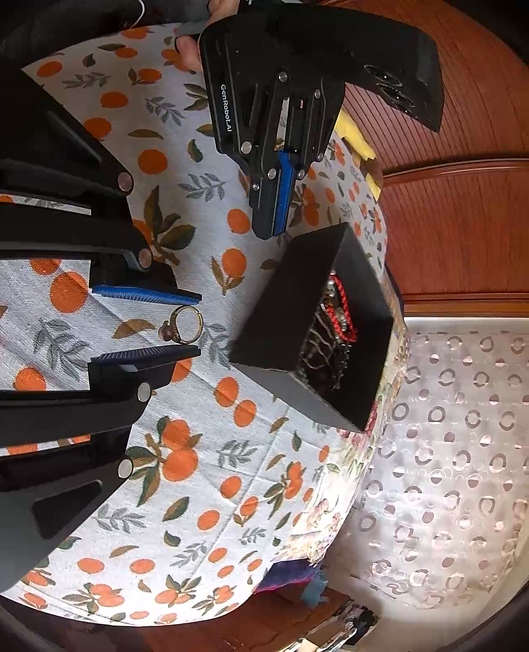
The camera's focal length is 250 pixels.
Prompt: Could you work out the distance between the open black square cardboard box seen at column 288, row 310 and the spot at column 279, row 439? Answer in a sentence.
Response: The spot at column 279, row 439 lies at a distance from the open black square cardboard box seen at column 288, row 310 of about 11.8 cm.

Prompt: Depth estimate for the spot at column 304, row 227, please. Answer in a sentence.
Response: The camera is separated from the spot at column 304, row 227 by 22.7 cm.

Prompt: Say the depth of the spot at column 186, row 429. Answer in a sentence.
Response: The z-distance from the camera to the spot at column 186, row 429 is 14.5 cm.

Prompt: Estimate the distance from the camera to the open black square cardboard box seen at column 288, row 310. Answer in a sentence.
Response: Judging by eye, the open black square cardboard box seen at column 288, row 310 is 15.3 cm from the camera.

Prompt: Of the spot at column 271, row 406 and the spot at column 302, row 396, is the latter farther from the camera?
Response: no

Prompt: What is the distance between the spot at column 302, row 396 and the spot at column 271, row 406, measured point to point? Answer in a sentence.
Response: A string stretched from the spot at column 302, row 396 to the spot at column 271, row 406 would measure 4.7 cm.

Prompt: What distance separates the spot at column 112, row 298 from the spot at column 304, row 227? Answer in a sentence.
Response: The segment joining the spot at column 112, row 298 and the spot at column 304, row 227 has a length of 18.4 cm.

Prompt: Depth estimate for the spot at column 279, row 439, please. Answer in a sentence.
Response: From where the picture was taken, the spot at column 279, row 439 is about 20.1 cm away.

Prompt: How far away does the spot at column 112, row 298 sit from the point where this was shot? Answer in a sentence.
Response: The distance between the lens and the spot at column 112, row 298 is 11.8 cm.

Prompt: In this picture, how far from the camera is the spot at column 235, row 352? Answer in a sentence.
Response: The spot at column 235, row 352 is at a depth of 16.3 cm.

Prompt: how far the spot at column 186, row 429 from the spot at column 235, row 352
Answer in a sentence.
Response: The spot at column 235, row 352 lies at a distance from the spot at column 186, row 429 of about 6.0 cm.

